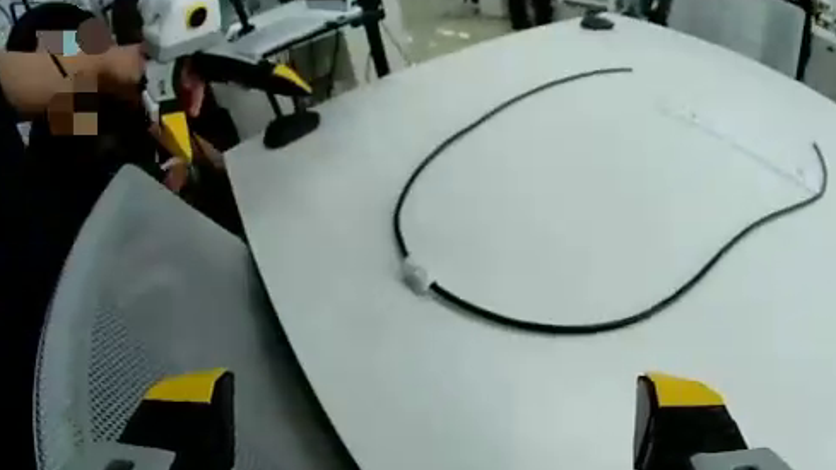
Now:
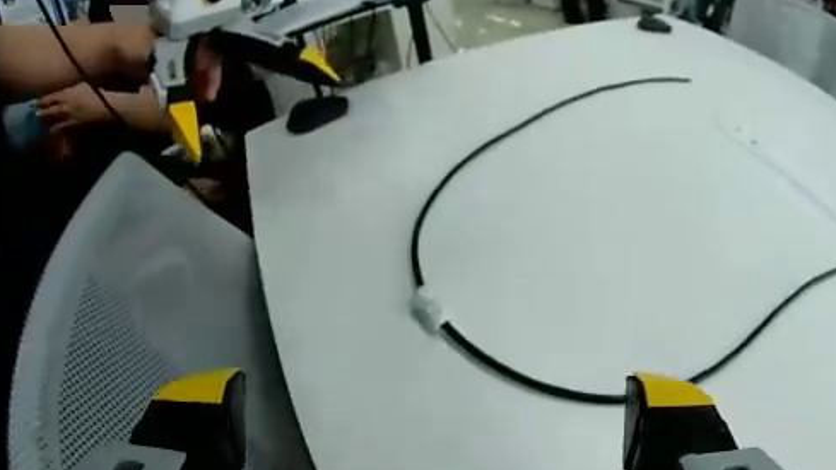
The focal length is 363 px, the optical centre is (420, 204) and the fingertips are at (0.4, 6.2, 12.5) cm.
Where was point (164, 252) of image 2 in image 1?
[171, 255]
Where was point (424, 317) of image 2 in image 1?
[413, 281]
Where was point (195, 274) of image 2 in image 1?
[201, 274]
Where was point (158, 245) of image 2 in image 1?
[164, 248]
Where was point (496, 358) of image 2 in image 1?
[481, 307]
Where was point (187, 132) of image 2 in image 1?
[179, 138]
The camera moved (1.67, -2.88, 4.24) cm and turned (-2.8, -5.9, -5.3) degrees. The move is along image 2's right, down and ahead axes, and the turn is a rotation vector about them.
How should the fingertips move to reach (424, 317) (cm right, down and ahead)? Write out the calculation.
Match in image 1: (413, 281)
Lens distortion: small
Corrected for the turn = (413, 281) rotated by (2.8, 5.9, 5.3) degrees = (444, 264)
Shift in y = 264 - 317 = -53 px
Pixels from centre = 264 - 204 = 60 px
Depth = (focal length × move down - pixels from centre × move ahead) / shift = (363 × (-2.88) - 60 × 4.24) / (-53) = (-1045.44 - 254.4) / (-53) = -1299.84 / (-53) = 24.5 cm
Right of the camera ≈ 0.3 cm
Down from the camera ≈ 7.9 cm
Offset = (right, down, depth) - fingertips = (0.3, 7.9, 24.5) - (0.4, 6.2, 12.5) = (-0.1, 1.7, 12.0) cm
Would closing now pinch that exact spot? no
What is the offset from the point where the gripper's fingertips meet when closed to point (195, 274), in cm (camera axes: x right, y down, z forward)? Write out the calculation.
Match in image 1: (201, 274)
Lens distortion: significant, but it mostly cancels in the depth
Corrected for the turn = (201, 274) rotated by (2.8, 5.9, 5.3) degrees = (246, 235)
Shift in x = 246 - 195 = 51 px
Pixels from centre = 246 - 420 = -174 px
Depth = (focal length × move right - pixels from centre × move ahead) / shift = (363 × 1.67 - (-174) × 4.24) / 51 = (606.21 - (-737.76)) / 51 = 1343.97 / 51 = 26.4 cm
Right of the camera ≈ -19.2 cm
Down from the camera ≈ 6.0 cm
Offset = (right, down, depth) - fingertips = (-19.2, 6.0, 26.4) - (0.4, 6.2, 12.5) = (-19.6, -0.2, 13.9) cm
Would closing now pinch that exact spot? no
